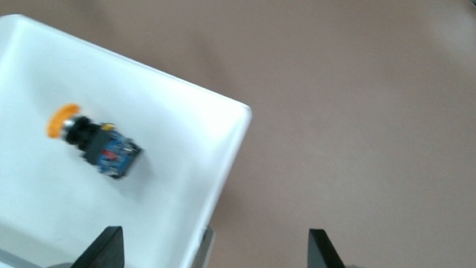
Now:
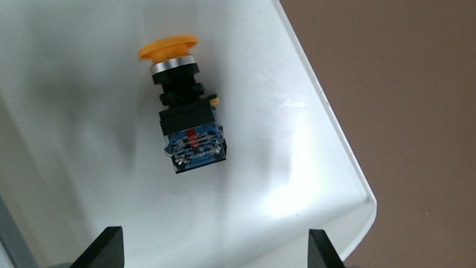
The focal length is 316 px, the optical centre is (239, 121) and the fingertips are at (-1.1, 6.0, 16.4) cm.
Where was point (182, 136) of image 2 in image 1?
[102, 158]
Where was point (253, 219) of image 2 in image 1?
[191, 173]
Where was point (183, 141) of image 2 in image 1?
[105, 160]
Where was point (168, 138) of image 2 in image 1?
[96, 165]
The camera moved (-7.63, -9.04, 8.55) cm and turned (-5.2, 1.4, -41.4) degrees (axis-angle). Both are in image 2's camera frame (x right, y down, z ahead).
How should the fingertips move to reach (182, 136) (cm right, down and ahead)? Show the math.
In image 1: (102, 158)
Lens distortion: small
Without the rotation = (102, 158) rotated by (5.2, -1.4, 41.4) degrees = (112, 28)
Shift in y = 28 - 136 = -108 px
Pixels from centre = 28 - 121 = -93 px
Depth = (focal length * move down - pixels from centre * move ahead) / shift = (316 * (-9.04) - (-93) * 8.55) / (-108) = (-2856.64 - (-795.15)) / (-108) = -2061.49 / (-108) = 19.1 cm
Right of the camera = (x - centre x) * depth / focal length = (182 - 239) * 19.1 / 316 = -3.4 cm
Down from the camera = (y - centre y) * depth / focal length = (136 - 121) * 19.1 / 316 = 0.9 cm
From the fingertips = (right, down, depth) - fingertips = (-3.4, 0.9, 19.1) - (-1.1, 6.0, 16.4) = (-2.3, -5.1, 2.7) cm
Between the fingers? no
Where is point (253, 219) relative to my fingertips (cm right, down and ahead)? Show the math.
In image 1: (191, 173)
Lens distortion: small
Without the rotation = (191, 173) rotated by (5.2, -1.4, 41.4) degrees = (171, 99)
Shift in y = 99 - 219 = -120 px
Pixels from centre = 99 - 121 = -22 px
Depth = (focal length * move down - pixels from centre * move ahead) / shift = (316 * (-9.04) - (-22) * 8.55) / (-120) = (-2856.64 - (-188.1)) / (-120) = -2668.54 / (-120) = 22.2 cm
Right of the camera = (x - centre x) * depth / focal length = (253 - 239) * 22.2 / 316 = 1.0 cm
Down from the camera = (y - centre y) * depth / focal length = (219 - 121) * 22.2 / 316 = 6.9 cm
From the fingertips = (right, down, depth) - fingertips = (1.0, 6.9, 22.2) - (-1.1, 6.0, 16.4) = (2.1, 0.9, 5.8) cm
Between the fingers? no
